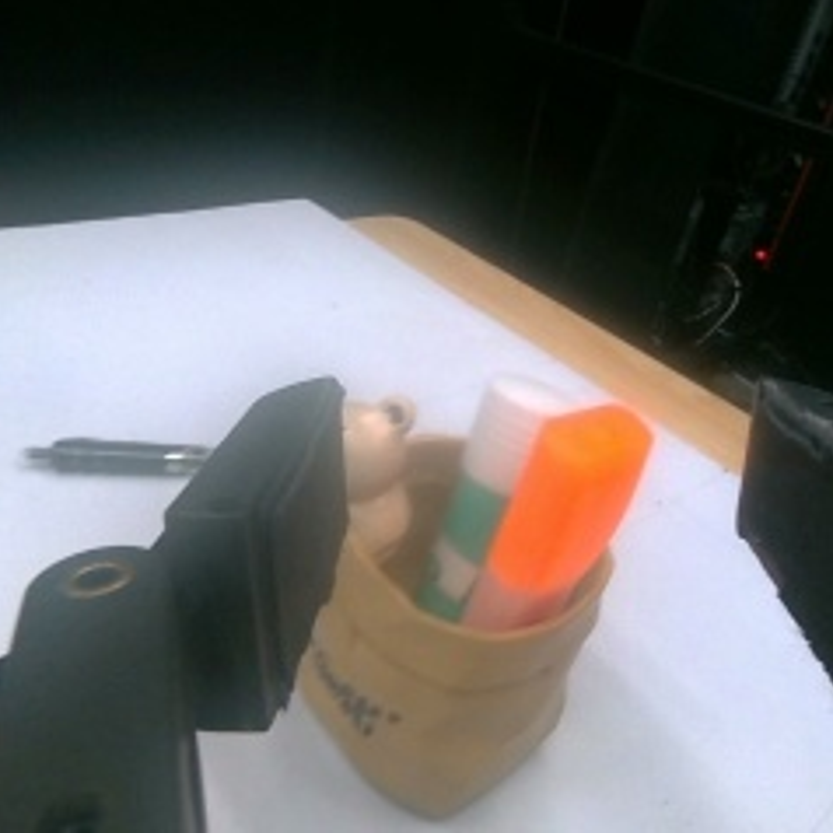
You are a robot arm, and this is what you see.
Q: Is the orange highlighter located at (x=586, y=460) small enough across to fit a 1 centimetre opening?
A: No.
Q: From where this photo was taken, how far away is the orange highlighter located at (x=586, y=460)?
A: The distance from the camera to the orange highlighter located at (x=586, y=460) is 14.4 centimetres.
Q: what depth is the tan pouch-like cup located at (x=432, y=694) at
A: From where the picture was taken, the tan pouch-like cup located at (x=432, y=694) is about 17.9 centimetres away.
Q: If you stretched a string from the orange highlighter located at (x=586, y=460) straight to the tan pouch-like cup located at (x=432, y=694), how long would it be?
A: The distance separating the orange highlighter located at (x=586, y=460) and the tan pouch-like cup located at (x=432, y=694) is roughly 7.4 centimetres.
